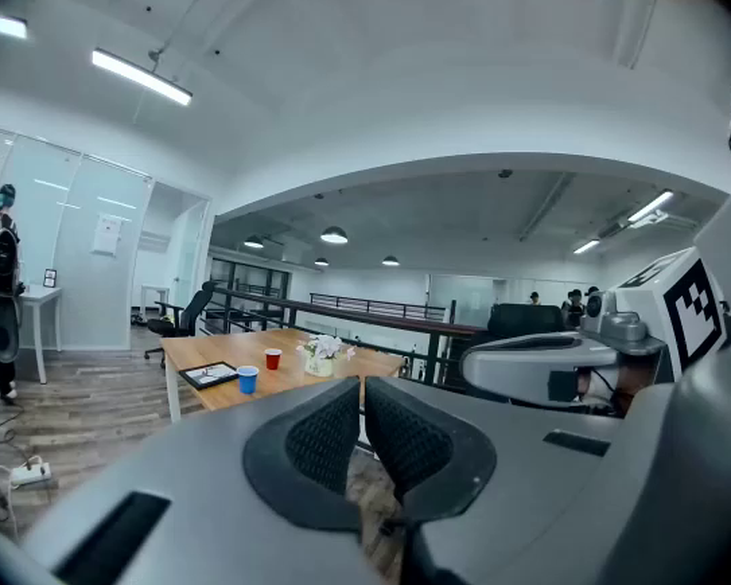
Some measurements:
The blue cup — depth?
The distance between the lens and the blue cup is 593 millimeters.

At what distance from the camera does the surface at (467, 136) appear?
The depth of the surface at (467, 136) is 1161 millimeters.

